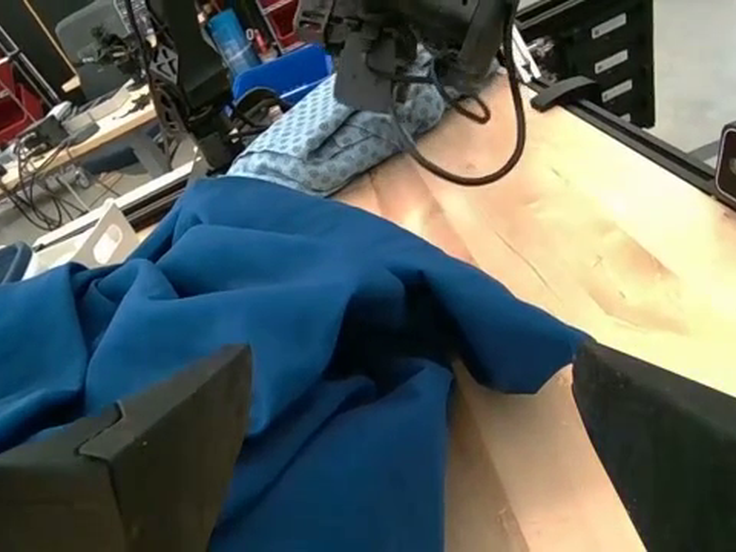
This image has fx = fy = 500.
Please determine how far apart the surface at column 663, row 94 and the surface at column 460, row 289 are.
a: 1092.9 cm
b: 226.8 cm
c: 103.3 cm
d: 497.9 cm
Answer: b
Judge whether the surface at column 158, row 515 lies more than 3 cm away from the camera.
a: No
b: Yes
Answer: b
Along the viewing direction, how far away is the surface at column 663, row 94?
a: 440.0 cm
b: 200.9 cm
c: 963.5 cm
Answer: b
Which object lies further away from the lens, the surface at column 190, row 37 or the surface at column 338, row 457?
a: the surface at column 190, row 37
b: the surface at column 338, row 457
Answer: a
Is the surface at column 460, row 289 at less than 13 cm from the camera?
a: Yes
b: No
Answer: b
